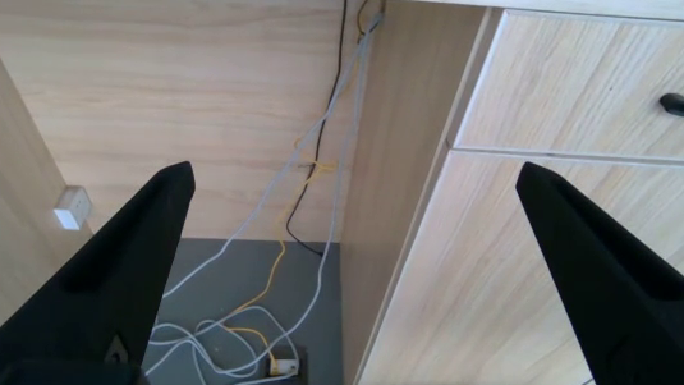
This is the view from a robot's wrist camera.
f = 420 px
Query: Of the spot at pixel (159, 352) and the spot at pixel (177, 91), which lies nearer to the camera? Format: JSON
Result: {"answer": "spot at pixel (177, 91)"}
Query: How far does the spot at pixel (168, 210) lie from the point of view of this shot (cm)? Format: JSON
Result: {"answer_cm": 11.0}
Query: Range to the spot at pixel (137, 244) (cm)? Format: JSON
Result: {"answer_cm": 9.4}
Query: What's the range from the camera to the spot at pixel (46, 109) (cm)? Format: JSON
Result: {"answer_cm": 93.5}
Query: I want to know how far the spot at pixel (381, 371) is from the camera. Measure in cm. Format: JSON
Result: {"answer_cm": 77.7}
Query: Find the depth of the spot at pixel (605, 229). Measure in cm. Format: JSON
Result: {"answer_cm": 10.0}
